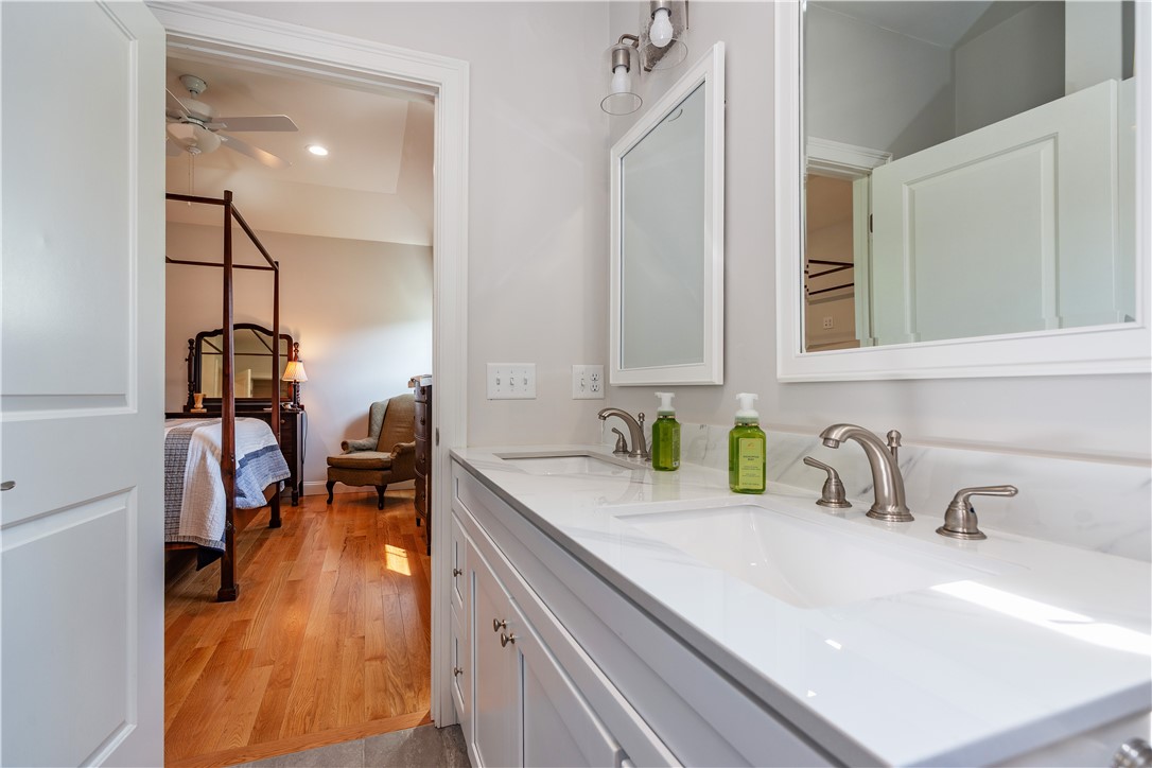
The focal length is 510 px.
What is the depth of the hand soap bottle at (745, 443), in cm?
99.9
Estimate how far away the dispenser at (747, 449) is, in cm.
99.9
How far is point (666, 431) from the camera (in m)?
1.243
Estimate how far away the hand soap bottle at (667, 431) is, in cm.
127.4
